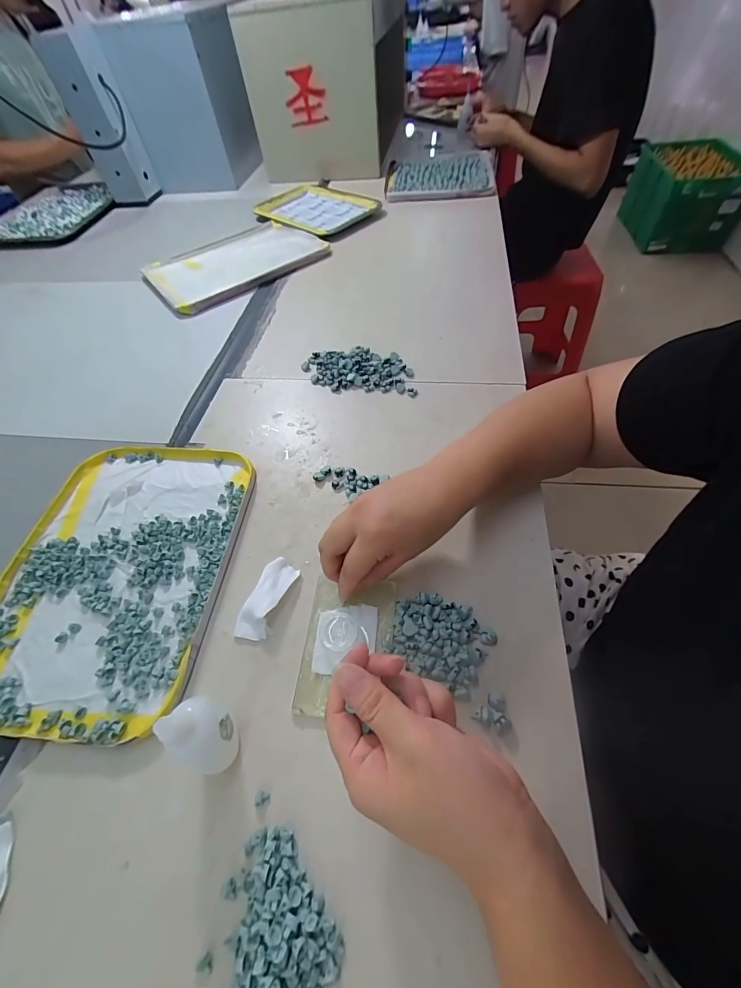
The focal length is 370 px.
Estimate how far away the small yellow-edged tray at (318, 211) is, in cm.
80.7
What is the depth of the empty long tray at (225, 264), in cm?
69.7
